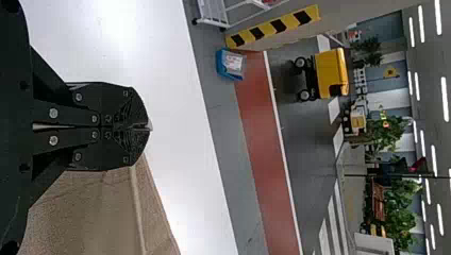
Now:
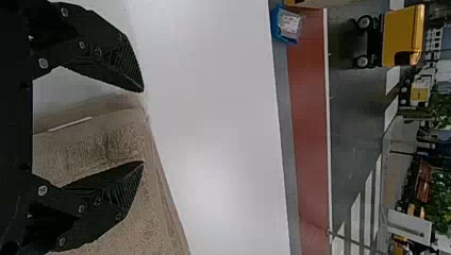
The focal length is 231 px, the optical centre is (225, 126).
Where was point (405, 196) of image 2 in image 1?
[367, 217]
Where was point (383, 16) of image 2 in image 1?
[314, 57]
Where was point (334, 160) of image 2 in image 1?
[294, 188]
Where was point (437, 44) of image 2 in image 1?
[363, 80]
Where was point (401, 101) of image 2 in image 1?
[345, 129]
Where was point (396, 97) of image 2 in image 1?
[340, 125]
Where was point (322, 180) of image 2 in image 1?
[286, 208]
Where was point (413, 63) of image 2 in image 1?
[344, 93]
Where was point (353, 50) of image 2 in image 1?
[295, 86]
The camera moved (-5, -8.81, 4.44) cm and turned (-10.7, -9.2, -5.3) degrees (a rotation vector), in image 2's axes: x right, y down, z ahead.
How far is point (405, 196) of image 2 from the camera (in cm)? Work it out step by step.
Match in image 1: (367, 217)
Lens distortion: small
Without the rotation = (367, 217) rotated by (10.7, 9.2, 5.3) degrees = (405, 192)
Disparity in y = 192 − 196 = -4 px, too small to triangulate
Depth by eye ≈ 884.9 cm
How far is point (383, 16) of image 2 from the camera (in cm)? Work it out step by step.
Match in image 1: (314, 57)
Lens distortion: small
Without the rotation = (314, 57) rotated by (10.7, 9.2, 5.3) degrees = (379, 10)
Disparity in y = 10 − 16 = -6 px, too small to triangulate
Depth by eye ≈ 306.4 cm
